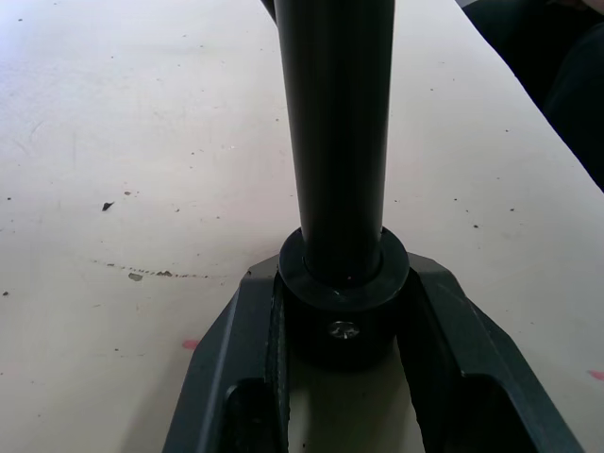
Prompt: For the log: distance between the hand pump at (342, 170) and the spot at pixel (530, 159)? Report lengths in cm.
Response: 12.5

Prompt: The spot at pixel (529, 120) vs the hand pump at (342, 170): is the first one farther from the camera? Yes or no?
Response: yes

Prompt: camera distance: the spot at pixel (598, 211) less than the spot at pixel (141, 304)? Yes or no?
Response: no

